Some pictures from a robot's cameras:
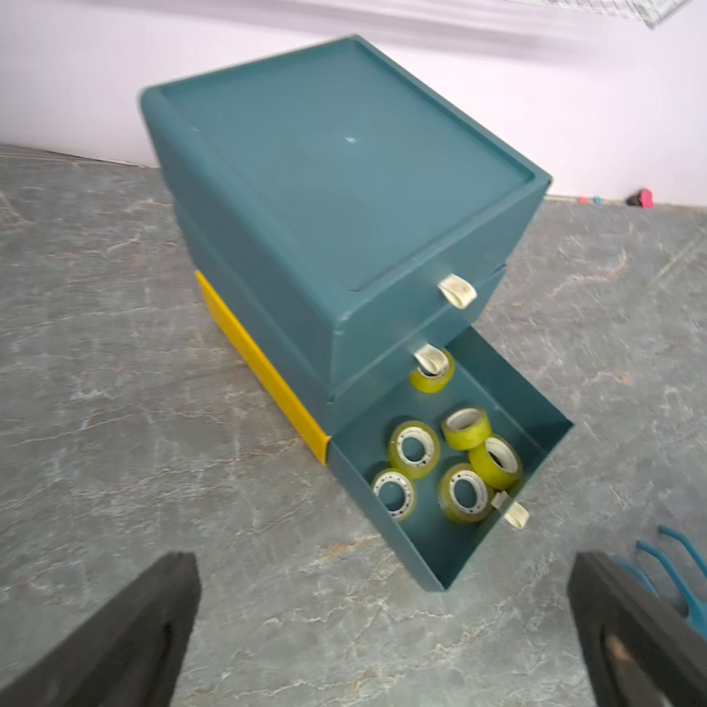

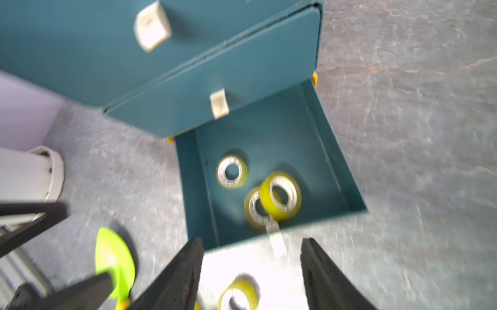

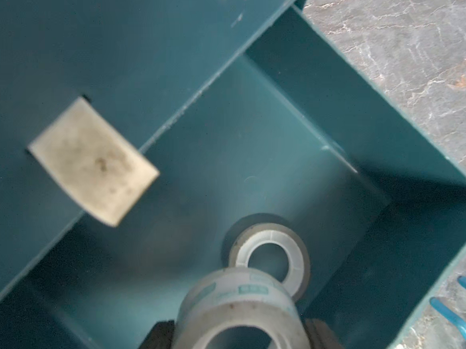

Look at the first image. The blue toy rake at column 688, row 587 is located 39.0 cm from the end effector's fingertips.
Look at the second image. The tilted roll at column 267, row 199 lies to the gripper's right.
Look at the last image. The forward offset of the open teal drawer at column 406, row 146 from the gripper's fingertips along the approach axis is 6.3 cm.
